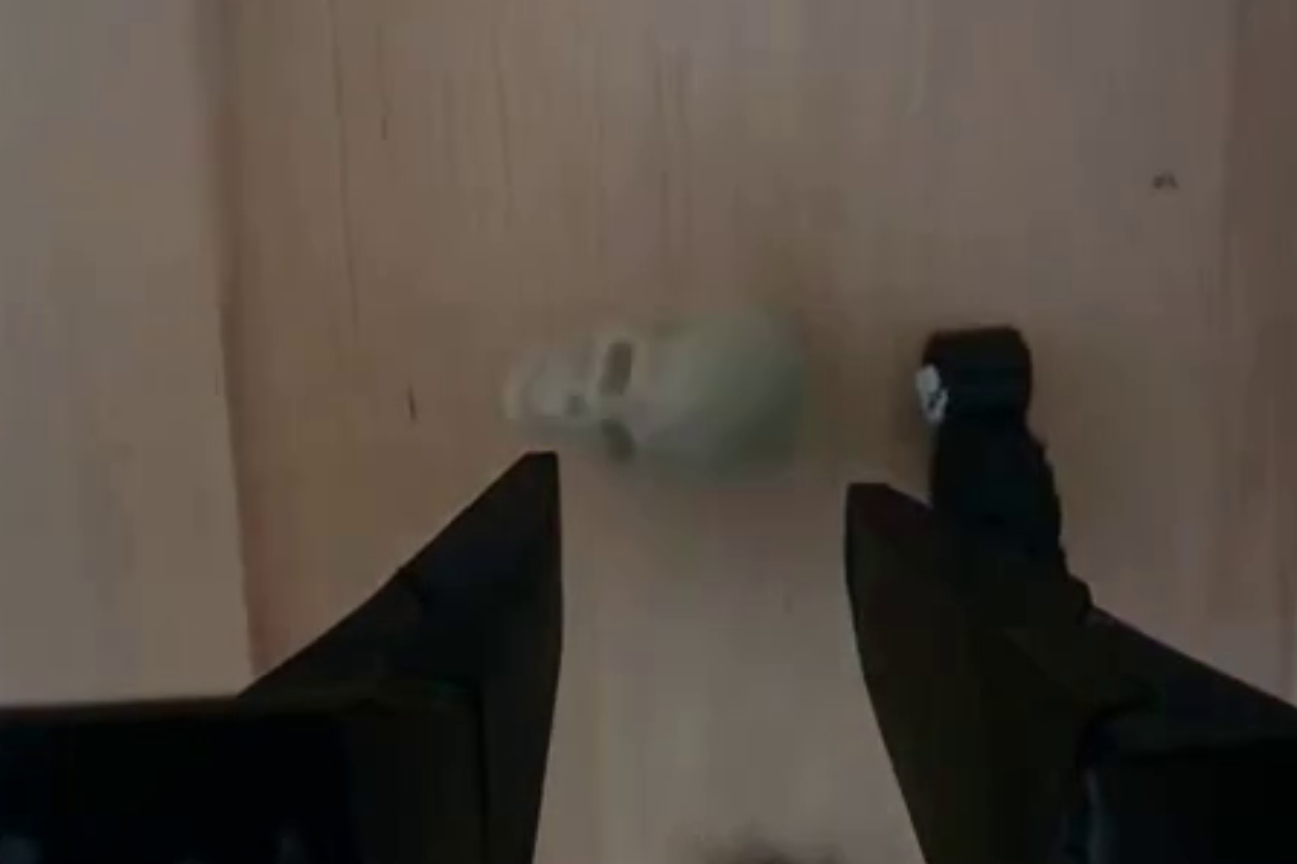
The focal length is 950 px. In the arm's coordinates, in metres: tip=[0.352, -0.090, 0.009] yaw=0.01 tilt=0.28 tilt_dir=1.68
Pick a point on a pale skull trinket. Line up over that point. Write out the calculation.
Pale skull trinket: pixel (655, 391)
Where the gripper would land: (742, 508)
Error right in the picture ~ -0.012 m
Error up in the picture ~ 0.016 m
Picture right, in the arm's axes = (cos(yaw), sin(yaw)) = (cos(0.01), sin(0.01)) = (1.000, 0.010)
Picture up, in the arm's axes = (-sin(yaw), cos(yaw)) = (-0.010, 1.000)
Move = error right * picture right + error up * picture up = -0.012 * (1.000, 0.010) + 0.016 * (-0.010, 1.000) = (-0.012, 0.016) m
New position = tip + move = (0.352, -0.090) + (-0.012, 0.016) = (0.340, -0.074) m
Length of the move = sqrt((-0.012)**2 + 0.016**2) = 0.02000 m
Lined up before the move (within 0.02 m)? 0.02000 >= 0.02, so no
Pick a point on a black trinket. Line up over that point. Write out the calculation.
Black trinket: pixel (990, 432)
Where the gripper would land: (742, 508)
Error right in the picture ~ 0.029 m
Error up in the picture ~ 0.012 m
Picture right, in the arm's axes = (cos(yaw), sin(yaw)) = (cos(0.01), sin(0.01)) = (1.000, 0.010)
Picture up, in the arm's axes = (-sin(yaw), cos(yaw)) = (-0.010, 1.000)
Move = error right * picture right + error up * picture up = 0.029 * (1.000, 0.010) + 0.012 * (-0.010, 1.000) = (0.029, 0.012) m
New position = tip + move = (0.352, -0.090) + (0.029, 0.012) = (0.381, -0.078) m
Length of the move = sqrt(0.029**2 + 0.012**2) = 0.031 m
Lined up before the move (within 0.02 m)? 0.031 >= 0.02, so no
